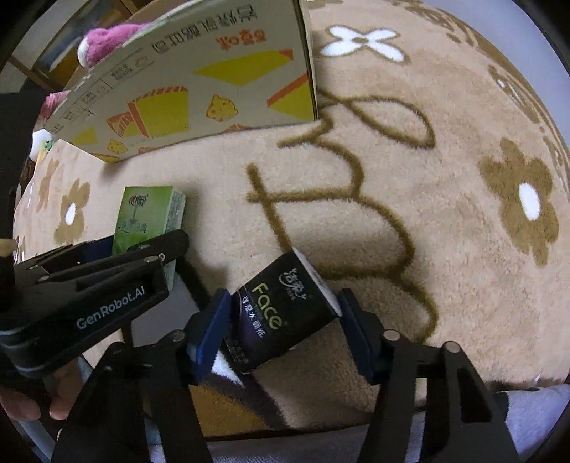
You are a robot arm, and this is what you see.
### How far from the camera would you say pixel x=183, y=241 is (inches)? Tell me briefly.
From where the picture was taken, pixel x=183, y=241 is about 5.6 inches away.

### Give me the depth of pixel x=305, y=107. Give it in inches. Tell me briefly.
The estimated depth of pixel x=305, y=107 from the camera is 5.0 inches.

### Measure the straight-line distance from pixel x=313, y=178 to pixel x=183, y=241. Give it in inches. Tell me briefly.
The distance of pixel x=313, y=178 from pixel x=183, y=241 is about 3.8 inches.

### Depth estimate for pixel x=313, y=178, please. Give it in inches. Tell me briefly.
Pixel x=313, y=178 has a depth from the camera of 5.4 inches.

### camera-to-pixel x=243, y=173 minus camera-to-pixel x=353, y=270 (inches)? Tell me briefly.
Relative to the camera, pixel x=243, y=173 is deeper than pixel x=353, y=270 by 1.0 inches.

### Where along the depth axis is pixel x=124, y=251, counting from the camera (inches)? Tell me briefly.
The distance between the lens and pixel x=124, y=251 is 5.1 inches.

